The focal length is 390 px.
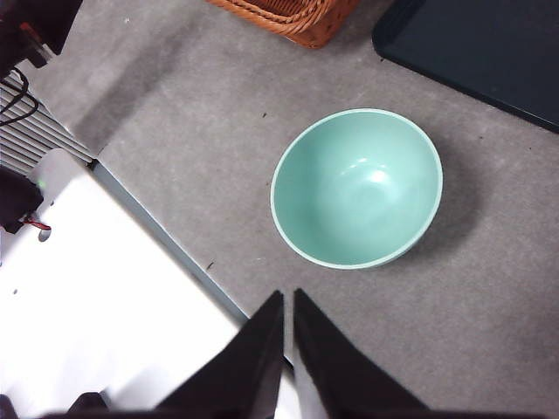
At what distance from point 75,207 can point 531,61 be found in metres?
0.47

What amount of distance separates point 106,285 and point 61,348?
75 millimetres

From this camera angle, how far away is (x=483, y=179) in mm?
295

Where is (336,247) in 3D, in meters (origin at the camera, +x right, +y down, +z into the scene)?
(0.039, 0.030, 0.304)

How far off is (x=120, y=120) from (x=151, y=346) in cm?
27.3

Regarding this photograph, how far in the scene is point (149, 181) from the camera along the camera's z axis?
1.389ft

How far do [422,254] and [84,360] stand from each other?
32.3 cm

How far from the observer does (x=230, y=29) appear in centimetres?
46.0

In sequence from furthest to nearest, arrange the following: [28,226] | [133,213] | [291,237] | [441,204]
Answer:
1. [28,226]
2. [133,213]
3. [441,204]
4. [291,237]

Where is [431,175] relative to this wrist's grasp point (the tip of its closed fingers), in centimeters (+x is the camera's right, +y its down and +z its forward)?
(9.9, -5.2, 15.0)

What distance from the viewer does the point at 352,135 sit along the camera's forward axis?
11.96 inches

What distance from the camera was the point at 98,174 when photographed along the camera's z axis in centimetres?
46.5

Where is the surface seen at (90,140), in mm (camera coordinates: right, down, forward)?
(-240, -83, 485)

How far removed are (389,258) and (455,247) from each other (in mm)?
63

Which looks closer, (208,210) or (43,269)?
(208,210)

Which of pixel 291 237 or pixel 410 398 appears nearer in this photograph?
pixel 410 398

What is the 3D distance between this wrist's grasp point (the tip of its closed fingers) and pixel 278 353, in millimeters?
25

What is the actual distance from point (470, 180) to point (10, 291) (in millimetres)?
490

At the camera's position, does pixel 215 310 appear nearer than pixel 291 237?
No

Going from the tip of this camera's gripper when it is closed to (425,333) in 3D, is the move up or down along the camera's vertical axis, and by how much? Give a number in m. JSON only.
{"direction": "down", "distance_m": 0.057}

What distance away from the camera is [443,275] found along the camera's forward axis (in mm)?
283

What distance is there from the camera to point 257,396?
0.08m

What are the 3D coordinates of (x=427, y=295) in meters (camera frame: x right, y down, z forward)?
(0.101, 0.062, 0.282)

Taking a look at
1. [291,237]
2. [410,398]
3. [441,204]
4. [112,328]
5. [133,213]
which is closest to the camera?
[410,398]

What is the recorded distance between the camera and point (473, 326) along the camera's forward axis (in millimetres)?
264

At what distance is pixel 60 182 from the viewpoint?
0.48 meters

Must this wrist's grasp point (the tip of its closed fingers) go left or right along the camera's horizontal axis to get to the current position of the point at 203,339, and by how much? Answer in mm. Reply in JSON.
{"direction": "left", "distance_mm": 71}
